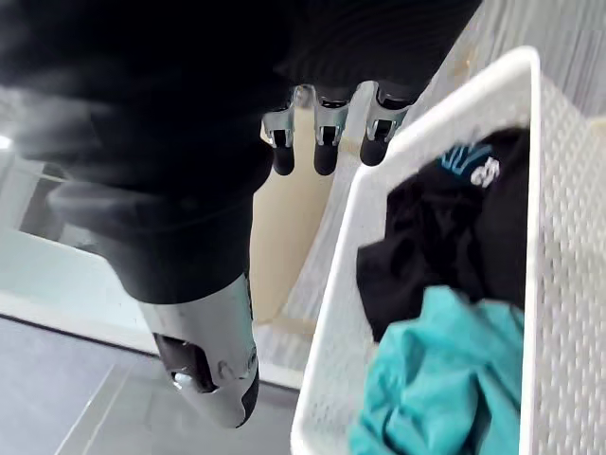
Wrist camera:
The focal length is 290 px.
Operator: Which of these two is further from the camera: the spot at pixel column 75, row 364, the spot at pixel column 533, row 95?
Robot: The spot at pixel column 75, row 364
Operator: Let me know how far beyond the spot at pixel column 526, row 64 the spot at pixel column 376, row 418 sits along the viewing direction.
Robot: Approximately 4.2 centimetres
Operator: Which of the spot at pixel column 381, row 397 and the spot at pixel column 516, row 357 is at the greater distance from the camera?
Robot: The spot at pixel column 381, row 397
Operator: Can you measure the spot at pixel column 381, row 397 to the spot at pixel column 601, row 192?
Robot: Approximately 24.9 centimetres
